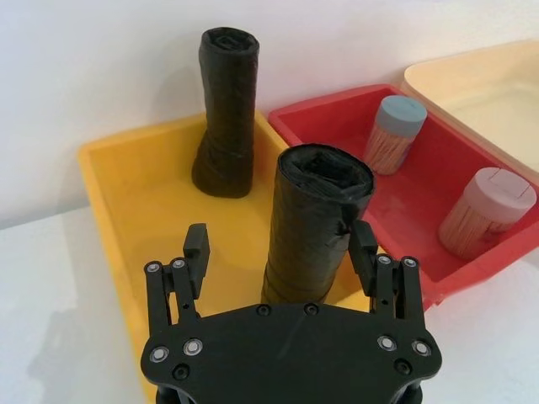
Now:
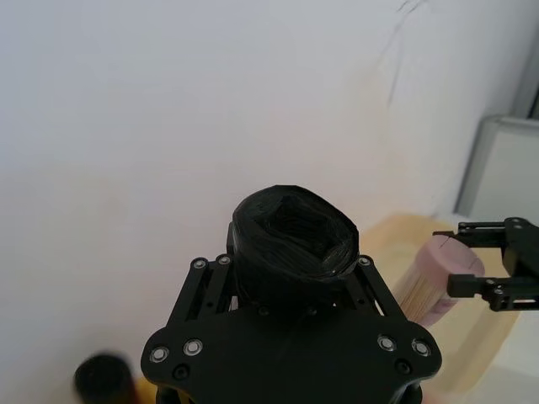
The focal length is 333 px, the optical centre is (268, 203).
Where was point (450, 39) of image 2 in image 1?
out of view
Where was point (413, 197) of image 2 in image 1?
out of view
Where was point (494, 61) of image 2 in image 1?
out of view
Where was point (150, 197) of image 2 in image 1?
out of view
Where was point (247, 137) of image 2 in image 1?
out of view
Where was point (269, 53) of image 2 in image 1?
out of view
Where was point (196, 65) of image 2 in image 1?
out of view
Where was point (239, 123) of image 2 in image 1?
out of view
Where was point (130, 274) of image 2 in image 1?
out of view
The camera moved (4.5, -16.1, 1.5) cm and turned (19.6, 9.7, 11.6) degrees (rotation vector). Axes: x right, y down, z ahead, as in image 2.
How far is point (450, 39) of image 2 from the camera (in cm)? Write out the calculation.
In image 1: out of view, so can't triangulate
Depth: about 57.8 cm
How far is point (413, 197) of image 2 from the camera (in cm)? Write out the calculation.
In image 1: out of view, so can't triangulate
Depth: about 70.7 cm
